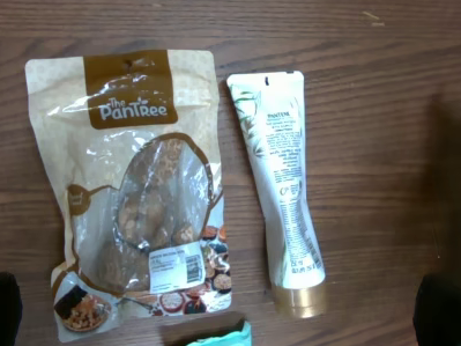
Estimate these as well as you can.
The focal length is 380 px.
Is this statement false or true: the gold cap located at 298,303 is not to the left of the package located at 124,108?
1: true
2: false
1
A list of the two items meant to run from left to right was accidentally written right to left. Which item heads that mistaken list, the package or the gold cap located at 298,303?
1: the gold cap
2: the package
1
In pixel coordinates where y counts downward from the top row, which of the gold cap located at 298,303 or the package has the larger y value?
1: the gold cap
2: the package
1
